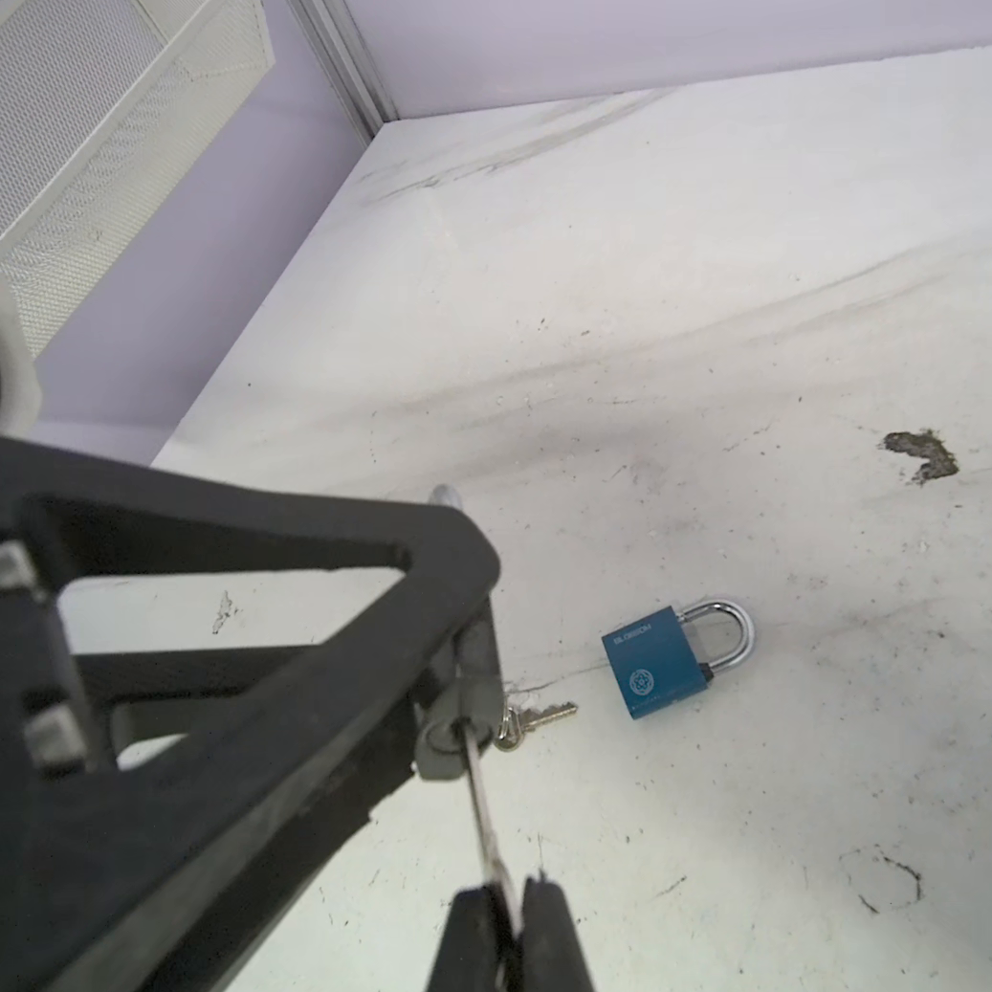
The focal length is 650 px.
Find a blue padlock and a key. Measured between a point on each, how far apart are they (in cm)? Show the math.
Blue padlock: at (662, 674), depth ≈ 27.3 cm
Key: at (554, 715), depth ≈ 29.6 cm
Difference across the image ≈ 4.9 cm
Depth difference = 29.6 - 27.3 = 2.3 cm
Total distance = sqrt(difference across the image^2 + depth difference^2) = sqrt(4.9^2 + 2.3^2) = 5.4 cm
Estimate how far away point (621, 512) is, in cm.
33.4
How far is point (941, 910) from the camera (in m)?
0.21
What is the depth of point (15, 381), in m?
0.14
